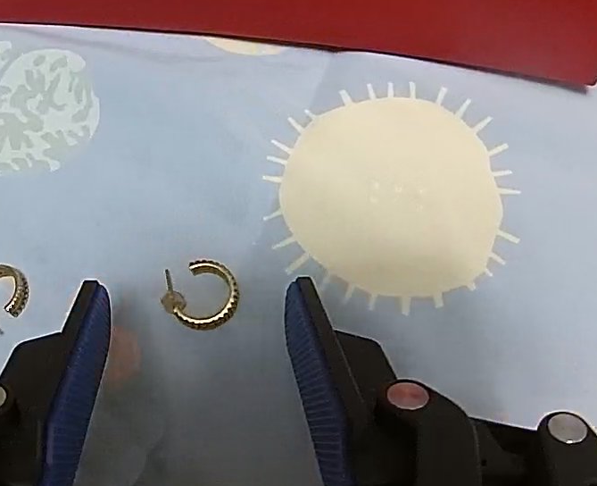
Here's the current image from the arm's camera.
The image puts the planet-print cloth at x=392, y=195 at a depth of 14.5 centimetres.
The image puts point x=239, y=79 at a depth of 16.4 centimetres.
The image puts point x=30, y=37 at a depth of 17.5 centimetres.
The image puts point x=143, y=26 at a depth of 17.4 centimetres.
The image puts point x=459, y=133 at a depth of 15.1 centimetres.
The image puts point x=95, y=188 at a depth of 15.1 centimetres.
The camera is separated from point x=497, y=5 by 13.3 centimetres.
